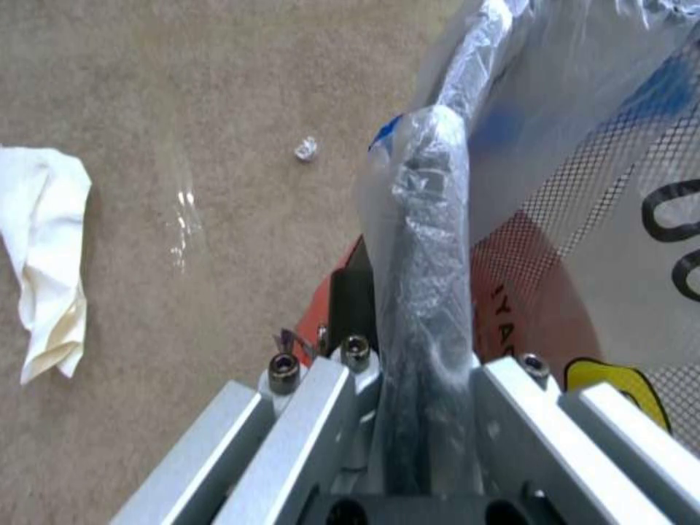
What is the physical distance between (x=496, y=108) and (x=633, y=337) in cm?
12.5

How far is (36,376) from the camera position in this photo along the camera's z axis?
1.178 ft

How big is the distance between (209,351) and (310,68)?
1.320ft

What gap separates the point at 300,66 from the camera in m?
0.615

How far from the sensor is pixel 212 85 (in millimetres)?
553

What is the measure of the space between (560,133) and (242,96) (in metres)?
0.504

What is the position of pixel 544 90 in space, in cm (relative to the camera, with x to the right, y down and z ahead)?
(7.8, -5.2, 14.4)

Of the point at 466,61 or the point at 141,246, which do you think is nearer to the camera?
the point at 466,61

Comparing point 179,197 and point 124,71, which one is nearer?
point 179,197

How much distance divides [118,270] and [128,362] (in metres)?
0.087

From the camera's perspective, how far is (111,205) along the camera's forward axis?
44.3cm

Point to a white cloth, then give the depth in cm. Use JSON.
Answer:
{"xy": [44, 256], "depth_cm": 37.0}

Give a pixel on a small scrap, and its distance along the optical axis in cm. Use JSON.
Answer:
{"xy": [306, 148], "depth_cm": 53.2}

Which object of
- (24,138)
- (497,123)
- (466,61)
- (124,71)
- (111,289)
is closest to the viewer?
(466,61)

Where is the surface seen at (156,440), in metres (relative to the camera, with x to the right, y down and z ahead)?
(-0.199, 0.137, 0.364)

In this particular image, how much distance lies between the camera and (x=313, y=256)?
484 millimetres

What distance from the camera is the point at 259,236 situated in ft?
1.563

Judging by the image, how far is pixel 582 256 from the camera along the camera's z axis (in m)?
0.198

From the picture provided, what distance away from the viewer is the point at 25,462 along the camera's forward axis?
0.333 meters
